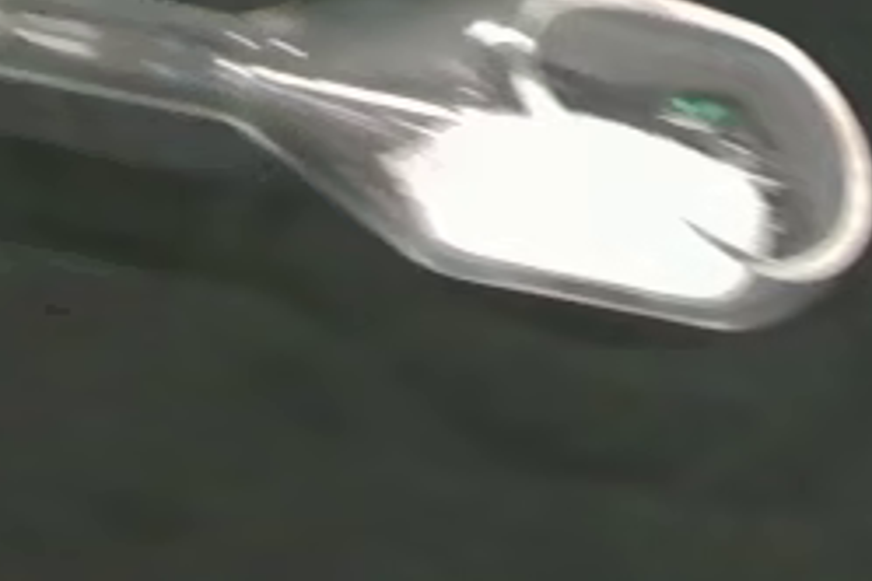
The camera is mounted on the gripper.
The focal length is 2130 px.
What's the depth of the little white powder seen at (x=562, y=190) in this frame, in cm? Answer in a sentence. From where the picture was taken, the little white powder seen at (x=562, y=190) is about 23.9 centimetres away.
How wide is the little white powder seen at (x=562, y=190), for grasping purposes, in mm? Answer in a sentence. The real width of the little white powder seen at (x=562, y=190) is roughly 18 millimetres.
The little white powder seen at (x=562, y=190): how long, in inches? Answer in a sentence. The real-world length of the little white powder seen at (x=562, y=190) comes to approximately 1.7 inches.
